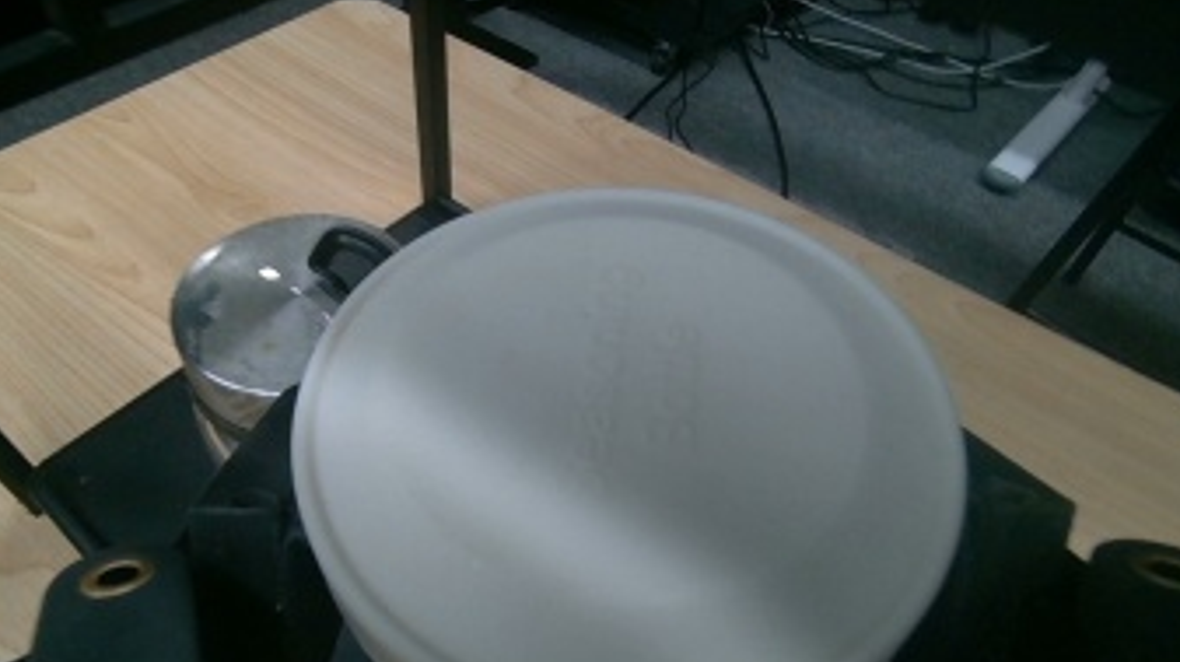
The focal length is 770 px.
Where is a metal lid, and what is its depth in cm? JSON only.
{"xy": [246, 302], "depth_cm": 15.7}
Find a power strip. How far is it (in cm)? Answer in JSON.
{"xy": [1052, 110], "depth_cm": 167.6}
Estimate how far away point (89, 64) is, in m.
0.189
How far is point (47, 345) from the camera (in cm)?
29.9
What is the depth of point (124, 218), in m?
0.348
